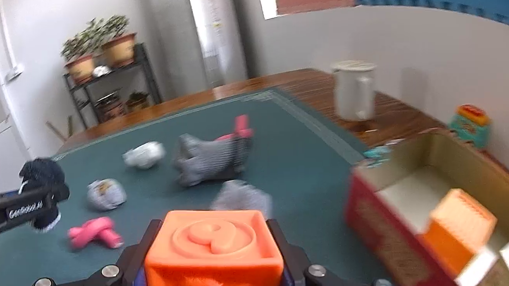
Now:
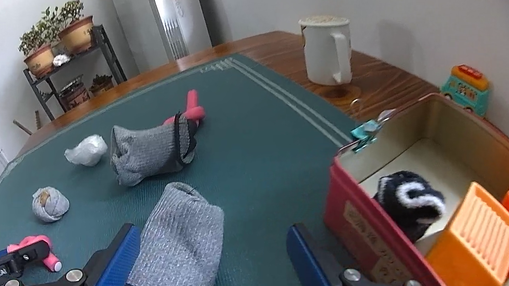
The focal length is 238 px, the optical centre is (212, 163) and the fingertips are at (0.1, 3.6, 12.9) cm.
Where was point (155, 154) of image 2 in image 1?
[215, 161]
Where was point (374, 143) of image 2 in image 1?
[384, 163]
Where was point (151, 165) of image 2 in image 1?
[211, 169]
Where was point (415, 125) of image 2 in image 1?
[419, 153]
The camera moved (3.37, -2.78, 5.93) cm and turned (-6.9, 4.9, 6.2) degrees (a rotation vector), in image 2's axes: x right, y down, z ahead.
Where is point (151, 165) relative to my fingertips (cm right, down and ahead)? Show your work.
In image 1: (211, 169)
Lens distortion: small
With the camera's turn undone = (211, 169) rotated by (6.9, -4.9, -6.2) degrees = (190, 141)
Shift in x = 190 - 151 = 39 px
Pixels from centre = 190 - 212 = -22 px
Depth = (focal length * move right - pixels from centre * move ahead) / shift = (238 * 3.37 - (-22) * 5.93) / 39 = (802.06 - (-130.46)) / 39 = 932.52 / 39 = 23.9 cm
Right of the camera ≈ -6.3 cm
Down from the camera ≈ 0.2 cm
Offset = (right, down, depth) - fingertips = (-6.3, 0.2, 23.9) - (0.1, 3.6, 12.9) = (-6.4, -3.4, 11.0) cm
Between the fingers? no
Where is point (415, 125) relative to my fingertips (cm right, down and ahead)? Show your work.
In image 1: (419, 153)
Lens distortion: too large to triangulate
Depth ≈ 16.4 cm
Right of the camera ≈ 19.4 cm
Down from the camera ≈ -3.7 cm
Offset = (right, down, depth) - fingertips = (19.4, -3.7, 16.4) - (0.1, 3.6, 12.9) = (19.3, -7.3, 3.5) cm
Between the fingers? no
